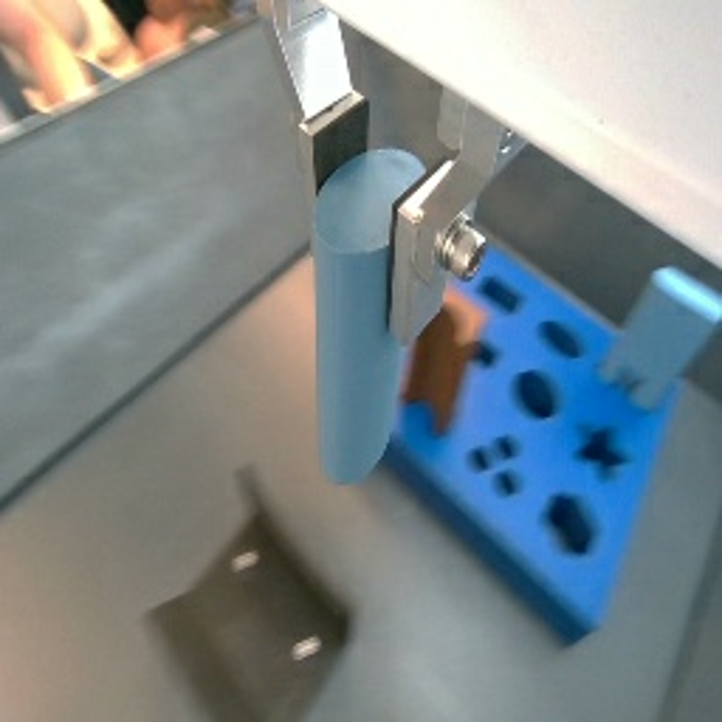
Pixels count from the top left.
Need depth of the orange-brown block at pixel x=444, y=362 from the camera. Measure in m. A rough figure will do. 0.35 meters
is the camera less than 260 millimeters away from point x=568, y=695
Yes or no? No
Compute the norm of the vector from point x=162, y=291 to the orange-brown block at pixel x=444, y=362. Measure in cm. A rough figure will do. 31 centimeters
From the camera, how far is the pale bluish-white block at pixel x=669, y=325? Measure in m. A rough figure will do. 0.36 meters
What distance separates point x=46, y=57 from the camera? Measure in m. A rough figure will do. 0.76 meters
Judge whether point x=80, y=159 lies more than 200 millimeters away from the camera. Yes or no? Yes
